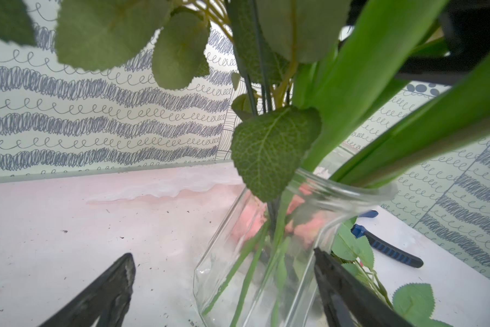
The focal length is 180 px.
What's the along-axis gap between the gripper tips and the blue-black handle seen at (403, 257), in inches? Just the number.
5.7
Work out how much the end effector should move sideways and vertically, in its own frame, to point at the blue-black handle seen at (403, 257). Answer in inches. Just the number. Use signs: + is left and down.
-12.0, 7.5
